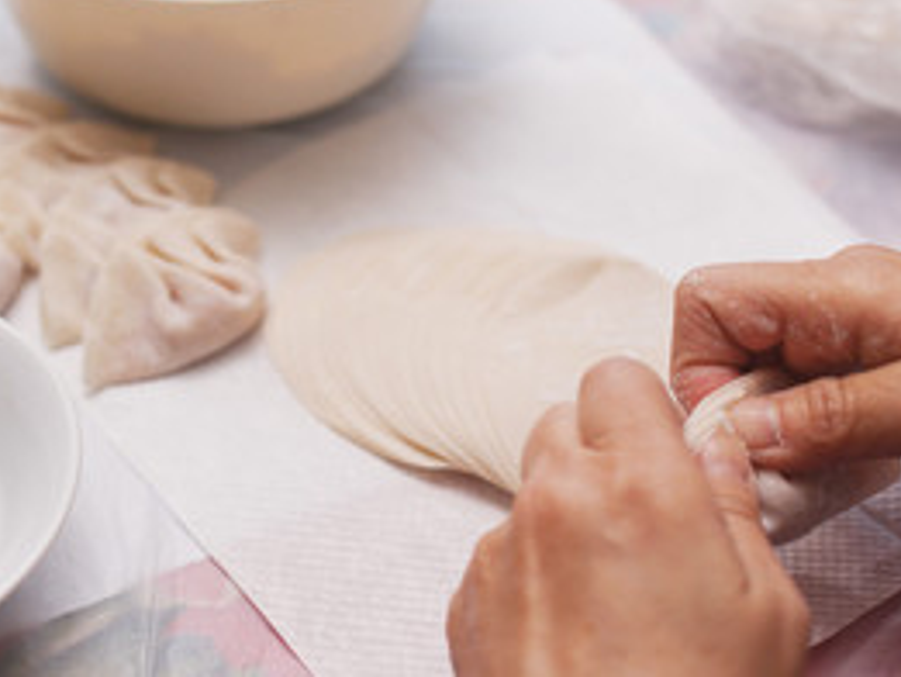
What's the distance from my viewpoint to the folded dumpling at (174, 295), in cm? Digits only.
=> 57.2
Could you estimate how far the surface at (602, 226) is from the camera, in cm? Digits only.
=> 61.4
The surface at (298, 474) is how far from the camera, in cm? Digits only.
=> 54.5
